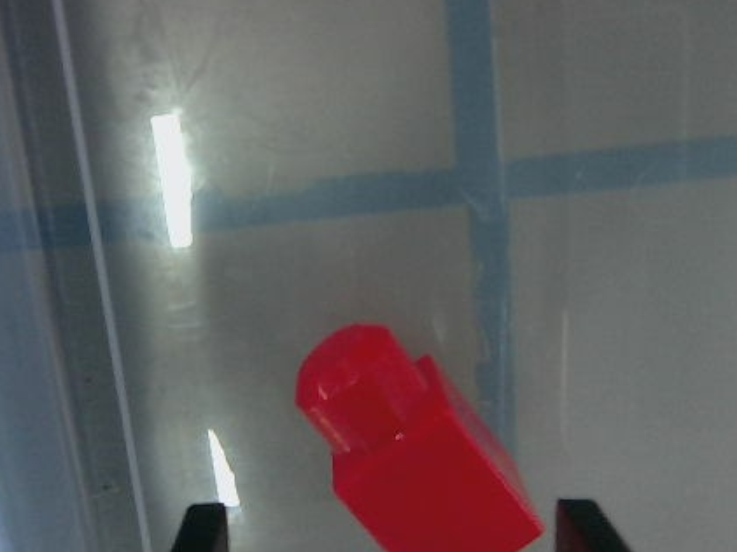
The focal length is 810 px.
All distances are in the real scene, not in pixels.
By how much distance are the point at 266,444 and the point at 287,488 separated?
0.014 m

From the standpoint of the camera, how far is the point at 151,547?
217 millimetres

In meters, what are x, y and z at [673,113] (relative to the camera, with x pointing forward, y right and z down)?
(0.194, 0.072, -0.039)

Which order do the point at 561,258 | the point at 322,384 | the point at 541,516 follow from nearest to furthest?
the point at 322,384, the point at 561,258, the point at 541,516

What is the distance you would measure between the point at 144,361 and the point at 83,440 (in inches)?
1.06

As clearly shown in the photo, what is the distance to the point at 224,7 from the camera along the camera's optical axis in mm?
178

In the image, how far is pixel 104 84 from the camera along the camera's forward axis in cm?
18.1

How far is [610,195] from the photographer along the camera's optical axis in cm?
19.9

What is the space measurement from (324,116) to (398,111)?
1.7 cm

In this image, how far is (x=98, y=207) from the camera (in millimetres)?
189

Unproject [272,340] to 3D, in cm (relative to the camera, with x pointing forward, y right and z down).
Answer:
(20.3, -2.4, 1.6)

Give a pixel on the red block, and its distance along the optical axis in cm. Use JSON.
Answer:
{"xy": [421, 467], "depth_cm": 17.6}

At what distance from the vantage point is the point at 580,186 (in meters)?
0.198

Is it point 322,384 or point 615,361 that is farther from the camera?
point 615,361

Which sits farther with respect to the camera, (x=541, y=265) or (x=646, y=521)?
(x=646, y=521)

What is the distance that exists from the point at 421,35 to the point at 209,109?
0.051 meters

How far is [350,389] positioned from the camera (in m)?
0.179

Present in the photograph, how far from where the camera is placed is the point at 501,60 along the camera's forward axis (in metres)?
0.187
